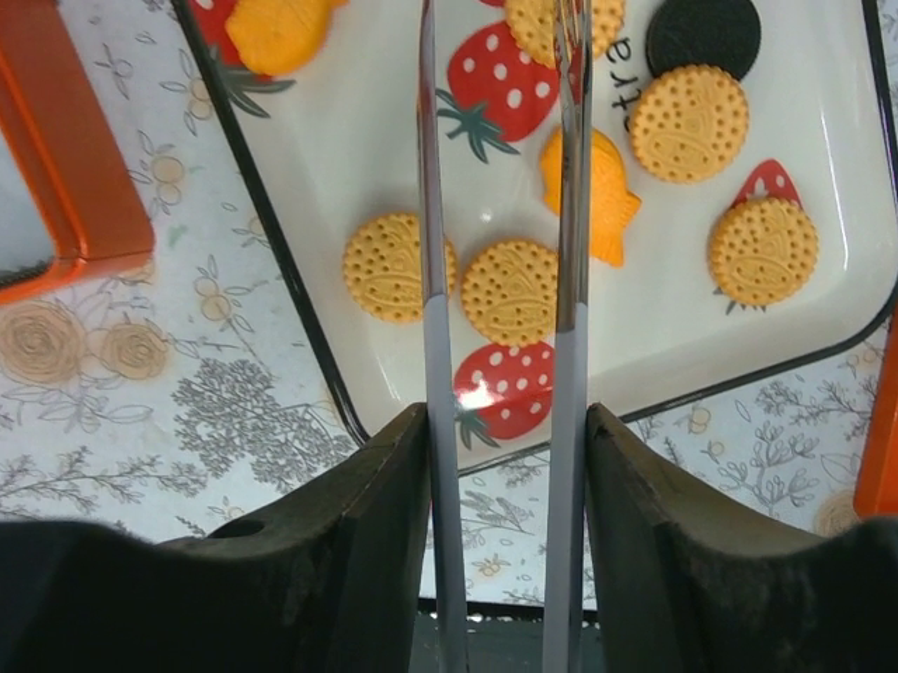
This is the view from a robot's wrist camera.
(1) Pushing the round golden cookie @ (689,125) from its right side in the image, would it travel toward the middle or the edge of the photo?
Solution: the middle
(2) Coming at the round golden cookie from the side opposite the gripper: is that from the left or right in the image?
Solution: right
